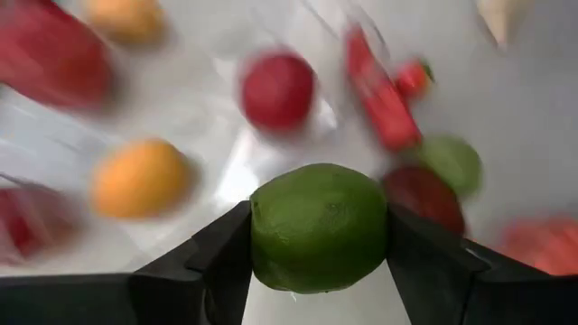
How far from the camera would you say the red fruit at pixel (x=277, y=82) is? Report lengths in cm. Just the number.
22.4

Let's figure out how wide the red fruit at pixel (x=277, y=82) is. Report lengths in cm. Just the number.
5.9

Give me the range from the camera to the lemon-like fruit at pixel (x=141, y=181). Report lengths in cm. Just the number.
22.3

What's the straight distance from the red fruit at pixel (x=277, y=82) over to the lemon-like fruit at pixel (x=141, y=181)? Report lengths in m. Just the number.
0.129

